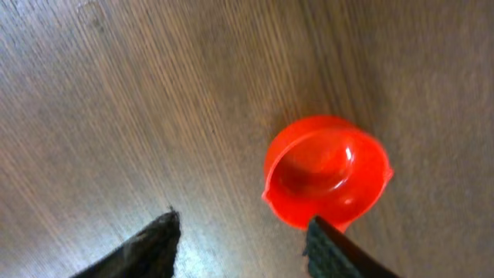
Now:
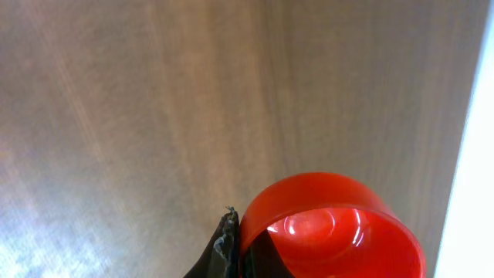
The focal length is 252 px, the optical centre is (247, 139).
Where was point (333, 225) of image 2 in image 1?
moved
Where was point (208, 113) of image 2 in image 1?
[226, 200]
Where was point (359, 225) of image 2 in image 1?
moved
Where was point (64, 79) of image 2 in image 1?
[20, 181]
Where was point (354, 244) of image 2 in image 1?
moved
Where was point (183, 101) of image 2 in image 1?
[183, 187]
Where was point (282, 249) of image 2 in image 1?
moved
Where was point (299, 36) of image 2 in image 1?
[387, 37]
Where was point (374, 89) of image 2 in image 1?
out of view
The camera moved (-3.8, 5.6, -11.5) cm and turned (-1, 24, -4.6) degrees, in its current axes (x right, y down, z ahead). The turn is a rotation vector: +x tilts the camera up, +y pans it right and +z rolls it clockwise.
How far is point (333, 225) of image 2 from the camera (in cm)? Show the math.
In image 1: it moved, so can't triangulate
Depth ≈ 10.9 cm
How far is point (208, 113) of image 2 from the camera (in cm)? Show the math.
In image 1: (226, 200)
Lens distortion: small
Without the rotation = (226, 200) rotated by (1, -24, 4.6) degrees = (103, 197)
Parallax in x = 103 − 208 = -105 px
Pixels from centre = 103 − 247 = -144 px
Depth = (focal length × move right − pixels from centre × move ahead) ÷ parallax = (252 × (-3.8) − (-144) × (-11.5)) ÷ (-105) = (-957.6 − 1656) ÷ (-105) = -2613.6 ÷ (-105) = 24.9 cm
